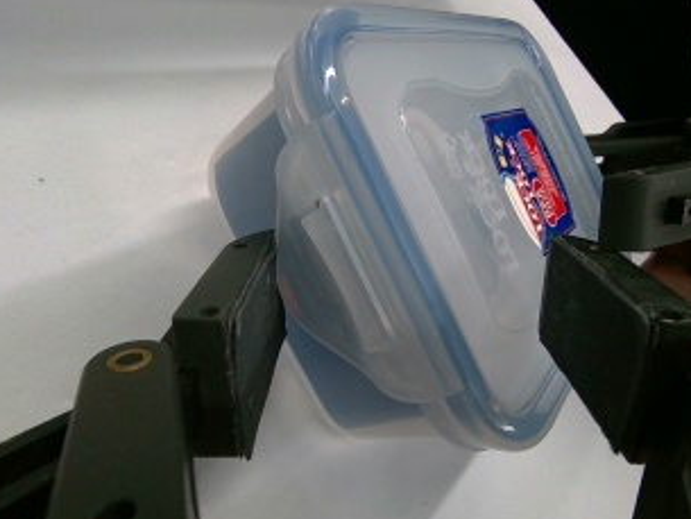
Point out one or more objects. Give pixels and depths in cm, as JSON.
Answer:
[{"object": "lid", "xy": [451, 205], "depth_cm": 9.1}]

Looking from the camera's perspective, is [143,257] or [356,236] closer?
[356,236]

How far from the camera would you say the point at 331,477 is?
12.0cm

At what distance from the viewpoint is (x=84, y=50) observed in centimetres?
13.6

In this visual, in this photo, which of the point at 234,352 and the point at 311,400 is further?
the point at 311,400

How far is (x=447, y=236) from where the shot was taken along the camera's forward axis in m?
0.088

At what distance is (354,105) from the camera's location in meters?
0.078

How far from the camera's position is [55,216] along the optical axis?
4.39 inches

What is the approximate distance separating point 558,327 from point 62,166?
0.114 m

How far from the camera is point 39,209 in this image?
110 millimetres

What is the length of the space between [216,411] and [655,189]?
121 millimetres

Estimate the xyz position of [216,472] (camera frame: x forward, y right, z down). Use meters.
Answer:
(0.106, -0.028, 0.046)

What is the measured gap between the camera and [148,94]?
142 mm

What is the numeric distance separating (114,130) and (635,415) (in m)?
0.131

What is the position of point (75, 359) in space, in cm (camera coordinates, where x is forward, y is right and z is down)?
(10.1, -5.4, 2.0)

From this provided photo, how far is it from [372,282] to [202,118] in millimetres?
95

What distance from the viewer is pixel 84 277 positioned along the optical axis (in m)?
0.109
